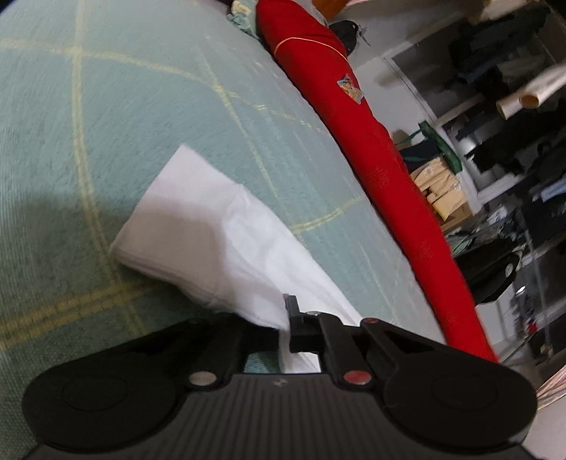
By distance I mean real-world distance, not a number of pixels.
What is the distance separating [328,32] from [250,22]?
239 mm

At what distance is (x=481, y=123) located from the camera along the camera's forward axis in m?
1.66

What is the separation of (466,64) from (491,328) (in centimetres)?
241.4

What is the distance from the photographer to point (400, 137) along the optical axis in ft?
6.49

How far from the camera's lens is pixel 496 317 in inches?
75.03

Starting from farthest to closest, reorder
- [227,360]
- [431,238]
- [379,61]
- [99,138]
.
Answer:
[379,61], [431,238], [99,138], [227,360]

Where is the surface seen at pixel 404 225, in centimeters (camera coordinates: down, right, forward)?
(-2.7, 27.1, 53.3)

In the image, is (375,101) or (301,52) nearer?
(301,52)

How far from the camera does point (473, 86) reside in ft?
5.03

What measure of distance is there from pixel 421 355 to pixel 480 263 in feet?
5.49

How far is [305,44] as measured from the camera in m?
0.55

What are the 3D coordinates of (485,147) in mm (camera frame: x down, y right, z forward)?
(-803, 1825, 1713)

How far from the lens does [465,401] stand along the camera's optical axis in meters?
0.04

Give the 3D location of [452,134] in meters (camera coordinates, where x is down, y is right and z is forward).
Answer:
(-0.913, 1.519, 1.836)

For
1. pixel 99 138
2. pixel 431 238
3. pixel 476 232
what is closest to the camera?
pixel 99 138

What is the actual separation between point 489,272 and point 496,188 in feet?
3.67

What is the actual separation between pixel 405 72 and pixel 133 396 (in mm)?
2618

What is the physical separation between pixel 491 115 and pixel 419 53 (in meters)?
0.86

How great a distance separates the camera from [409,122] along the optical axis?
1921mm

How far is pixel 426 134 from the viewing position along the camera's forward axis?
1.52 m

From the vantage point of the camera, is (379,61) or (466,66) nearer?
(466,66)

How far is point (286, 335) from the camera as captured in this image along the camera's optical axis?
0.326 ft

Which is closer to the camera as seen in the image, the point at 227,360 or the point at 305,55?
the point at 227,360
